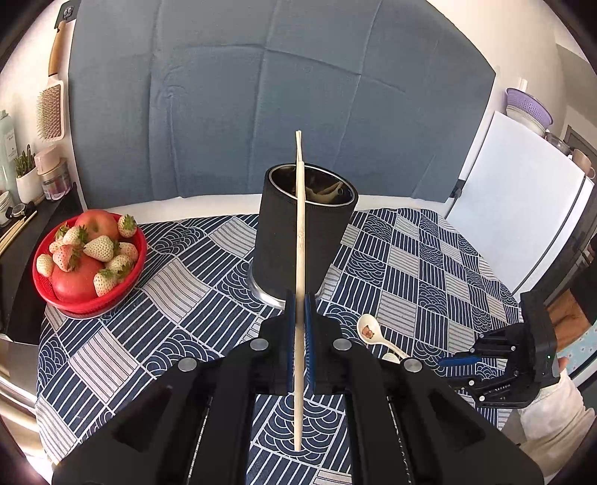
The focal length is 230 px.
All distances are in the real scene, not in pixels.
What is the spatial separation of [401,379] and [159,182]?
0.489 metres

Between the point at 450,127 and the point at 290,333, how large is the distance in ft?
2.573

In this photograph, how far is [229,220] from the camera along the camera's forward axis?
1.342 ft

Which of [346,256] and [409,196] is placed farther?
[409,196]

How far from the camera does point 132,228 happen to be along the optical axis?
0.831ft

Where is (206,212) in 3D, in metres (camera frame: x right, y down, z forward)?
(-0.180, -0.060, 0.429)

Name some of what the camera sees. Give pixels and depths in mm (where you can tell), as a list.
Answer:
- black cylindrical utensil holder (325, 239): 245 mm
- pale wooden chopstick (299, 224)
- white fridge (522, 209)

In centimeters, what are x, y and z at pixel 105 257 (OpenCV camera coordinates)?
(-22.4, 1.7, 19.7)

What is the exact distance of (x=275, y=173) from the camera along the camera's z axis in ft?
0.850

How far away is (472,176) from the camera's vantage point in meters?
0.732

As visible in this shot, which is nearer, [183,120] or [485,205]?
[183,120]

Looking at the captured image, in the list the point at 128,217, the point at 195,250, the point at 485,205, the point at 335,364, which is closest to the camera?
the point at 335,364

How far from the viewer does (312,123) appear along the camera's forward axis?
0.427 metres

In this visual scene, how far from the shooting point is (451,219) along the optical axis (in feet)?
2.826

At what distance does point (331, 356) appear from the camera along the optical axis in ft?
0.242

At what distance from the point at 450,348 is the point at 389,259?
8.68 inches

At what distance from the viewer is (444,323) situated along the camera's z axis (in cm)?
33.6

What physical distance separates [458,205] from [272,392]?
3.478 ft
